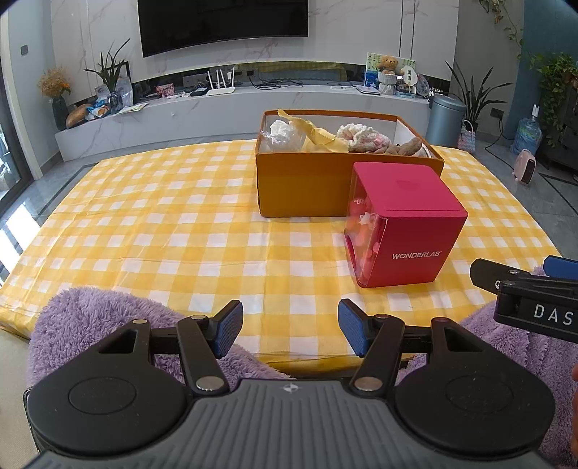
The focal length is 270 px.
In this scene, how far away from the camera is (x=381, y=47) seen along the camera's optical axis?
4.805ft

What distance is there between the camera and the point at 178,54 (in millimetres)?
1483

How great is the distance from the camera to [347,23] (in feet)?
4.454

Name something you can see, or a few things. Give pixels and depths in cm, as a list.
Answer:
- brown plush [406,145]: 37.4 cm
- purple fluffy fabric [90,318]: 14.5 cm
- cream-pink knit [361,139]: 39.8 cm
- grey bin [446,119]: 140.3 cm
- red WONDERLAB box [404,224]: 25.5 cm
- open orange box [310,180]: 38.0 cm

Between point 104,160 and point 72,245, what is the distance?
1.356 ft

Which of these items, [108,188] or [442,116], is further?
[442,116]

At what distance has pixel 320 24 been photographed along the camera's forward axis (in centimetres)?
137.3

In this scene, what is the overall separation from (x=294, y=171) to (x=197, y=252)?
0.591ft

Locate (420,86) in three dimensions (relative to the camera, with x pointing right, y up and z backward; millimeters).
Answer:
(964, 1147, -1583)

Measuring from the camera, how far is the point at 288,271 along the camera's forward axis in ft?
1.133

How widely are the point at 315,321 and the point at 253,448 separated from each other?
0.258m

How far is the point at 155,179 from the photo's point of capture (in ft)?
1.754

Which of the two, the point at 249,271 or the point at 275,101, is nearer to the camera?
the point at 249,271

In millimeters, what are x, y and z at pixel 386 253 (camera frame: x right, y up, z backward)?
(106, -12, -283)

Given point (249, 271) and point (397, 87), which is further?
point (397, 87)

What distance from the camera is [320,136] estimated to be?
0.415 m

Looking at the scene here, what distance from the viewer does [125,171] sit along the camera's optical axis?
58.1cm

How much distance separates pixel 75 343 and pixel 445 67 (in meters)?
2.380
